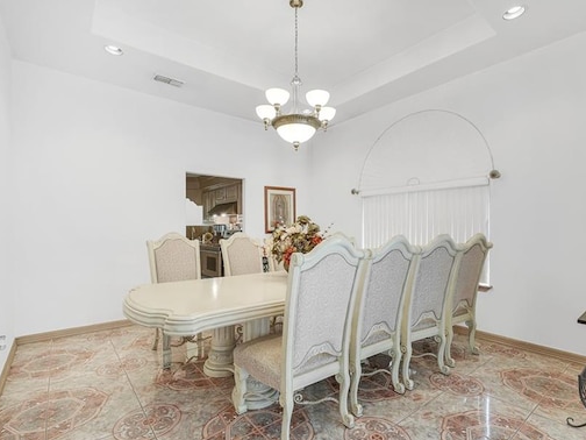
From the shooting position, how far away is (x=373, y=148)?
14.6 feet

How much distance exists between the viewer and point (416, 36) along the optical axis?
3173mm

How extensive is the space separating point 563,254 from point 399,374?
72.6 inches

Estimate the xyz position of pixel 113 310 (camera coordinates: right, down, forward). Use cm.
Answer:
(-203, 103, 373)

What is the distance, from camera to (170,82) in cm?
365

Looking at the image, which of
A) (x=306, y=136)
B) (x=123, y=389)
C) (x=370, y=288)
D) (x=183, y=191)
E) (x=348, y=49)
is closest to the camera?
(x=370, y=288)

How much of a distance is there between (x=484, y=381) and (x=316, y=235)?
167 centimetres

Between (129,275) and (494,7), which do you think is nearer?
(494,7)

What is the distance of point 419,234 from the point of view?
388cm

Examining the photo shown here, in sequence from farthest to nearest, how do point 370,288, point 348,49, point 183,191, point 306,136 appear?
point 183,191 > point 348,49 > point 306,136 > point 370,288

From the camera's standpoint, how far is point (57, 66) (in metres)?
3.41

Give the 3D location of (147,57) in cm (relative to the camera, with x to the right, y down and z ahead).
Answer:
(-137, -153, 316)

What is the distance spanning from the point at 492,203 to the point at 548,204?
477 millimetres

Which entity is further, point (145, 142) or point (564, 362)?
point (145, 142)

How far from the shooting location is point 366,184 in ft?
15.0

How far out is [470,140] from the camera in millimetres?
3415

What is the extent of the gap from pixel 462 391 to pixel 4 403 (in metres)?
3.07

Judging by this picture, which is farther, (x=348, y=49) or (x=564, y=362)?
(x=348, y=49)

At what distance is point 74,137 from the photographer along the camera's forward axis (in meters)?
3.59

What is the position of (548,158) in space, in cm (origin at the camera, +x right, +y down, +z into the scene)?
(234, -56, 285)

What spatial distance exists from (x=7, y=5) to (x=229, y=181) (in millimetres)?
3188

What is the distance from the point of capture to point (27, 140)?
334 cm

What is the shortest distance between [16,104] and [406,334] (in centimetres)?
412
